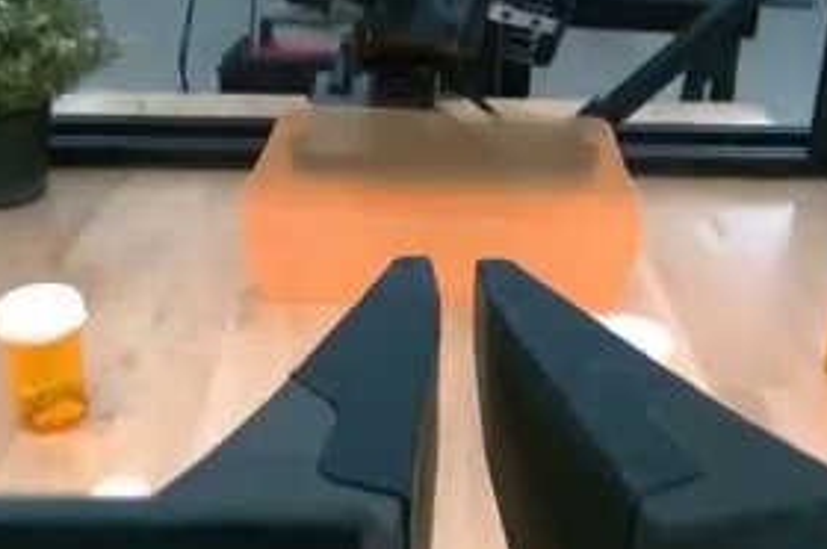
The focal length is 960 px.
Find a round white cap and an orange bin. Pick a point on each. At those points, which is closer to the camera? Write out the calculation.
Round white cap: at (39, 311), depth ≈ 48.8 cm
Orange bin: at (379, 187), depth ≈ 61.8 cm
Compare the depths: 48.8 < 61.8
Answer: round white cap
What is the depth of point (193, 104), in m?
0.91
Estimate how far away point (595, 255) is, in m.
0.57
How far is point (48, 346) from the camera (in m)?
0.48
